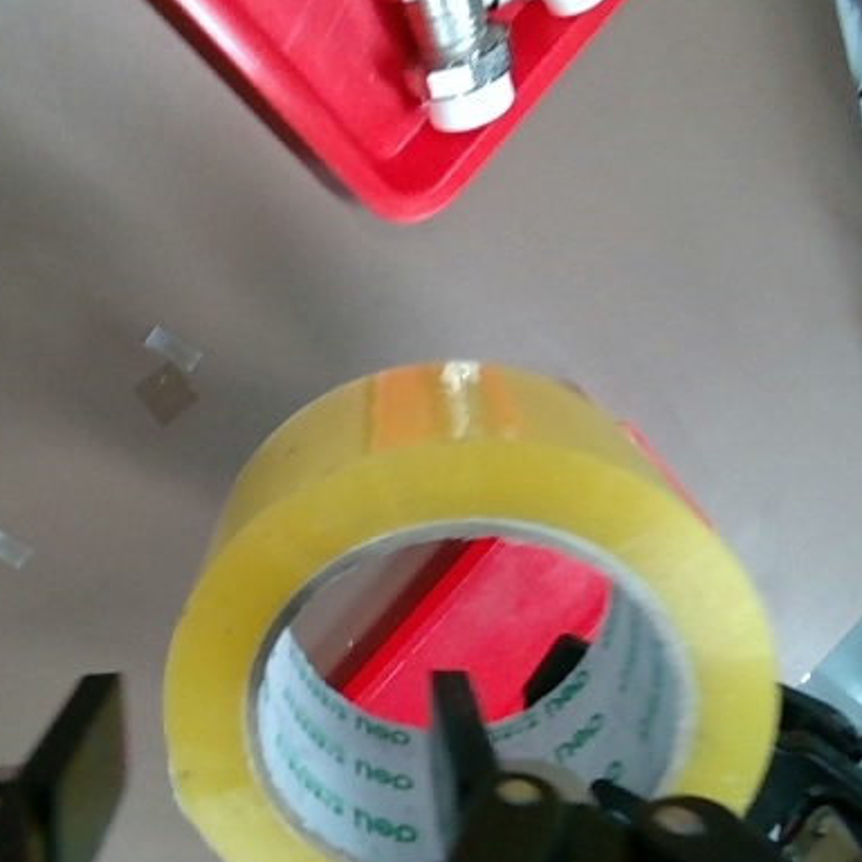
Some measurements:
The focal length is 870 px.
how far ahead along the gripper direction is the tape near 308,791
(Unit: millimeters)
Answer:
23 mm
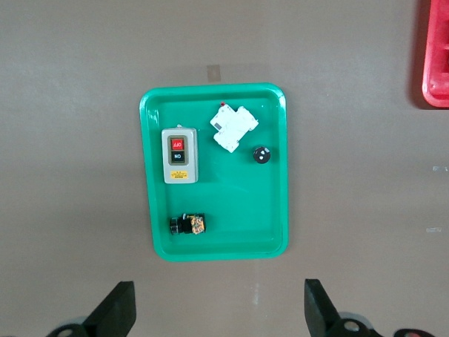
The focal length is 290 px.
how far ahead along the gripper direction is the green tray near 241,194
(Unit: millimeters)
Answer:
406 mm
